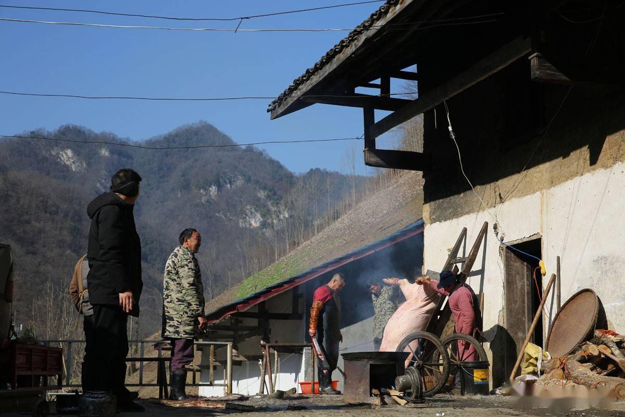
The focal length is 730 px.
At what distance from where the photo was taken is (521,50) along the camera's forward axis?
326 inches

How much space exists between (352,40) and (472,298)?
389 cm

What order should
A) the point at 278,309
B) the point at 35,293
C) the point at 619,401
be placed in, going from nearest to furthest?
the point at 619,401, the point at 278,309, the point at 35,293

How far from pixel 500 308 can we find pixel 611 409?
380 centimetres

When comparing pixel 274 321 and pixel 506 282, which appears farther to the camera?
pixel 274 321

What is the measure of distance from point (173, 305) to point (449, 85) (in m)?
4.68

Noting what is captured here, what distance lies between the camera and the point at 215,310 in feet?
54.7

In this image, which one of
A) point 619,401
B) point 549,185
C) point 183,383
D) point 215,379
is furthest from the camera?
point 215,379

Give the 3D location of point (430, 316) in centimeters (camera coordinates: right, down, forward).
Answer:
(179, 163, 1107)

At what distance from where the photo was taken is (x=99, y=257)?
18.5 feet

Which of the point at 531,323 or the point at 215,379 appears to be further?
the point at 215,379

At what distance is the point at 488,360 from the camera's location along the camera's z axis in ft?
33.2

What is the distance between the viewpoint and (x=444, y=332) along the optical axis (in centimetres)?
1109

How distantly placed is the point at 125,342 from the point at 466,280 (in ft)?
21.1

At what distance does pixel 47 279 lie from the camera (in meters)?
73.4

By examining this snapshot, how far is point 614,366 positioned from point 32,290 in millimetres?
67710

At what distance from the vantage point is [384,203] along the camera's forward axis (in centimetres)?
3519

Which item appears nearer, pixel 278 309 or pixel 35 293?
pixel 278 309

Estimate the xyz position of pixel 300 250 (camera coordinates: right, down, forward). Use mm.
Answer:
(-679, 2355, 40625)

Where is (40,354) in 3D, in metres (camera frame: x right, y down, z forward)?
(-2.88, 1.54, 7.76)

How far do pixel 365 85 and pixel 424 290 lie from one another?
12.1 ft

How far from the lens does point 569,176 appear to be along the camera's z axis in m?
8.90

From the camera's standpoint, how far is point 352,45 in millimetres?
10172
